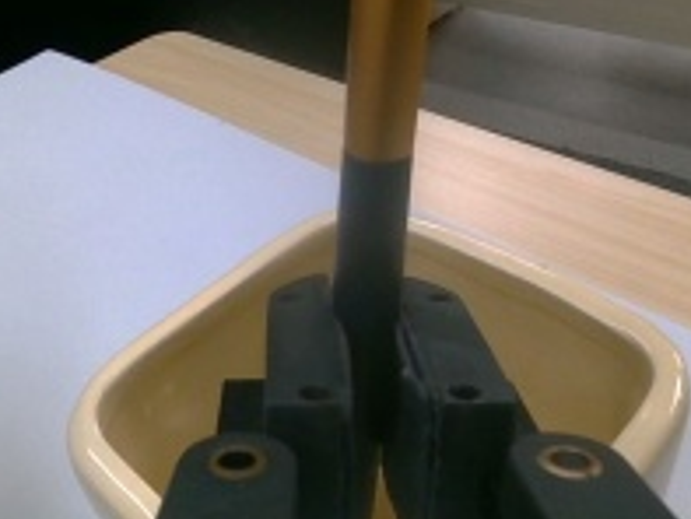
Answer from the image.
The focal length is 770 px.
Could you work out the distance between the spot at pixel (x=145, y=317) and the spot at pixel (x=366, y=422) in millimeters?
About 226 millimeters.
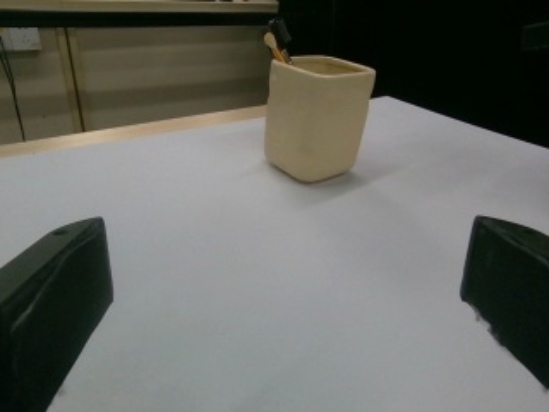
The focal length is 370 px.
Could you work out the distance between the spot at pixel (x=266, y=272) and the spot at pixel (x=476, y=163) in millimeters?
About 342 millimeters.
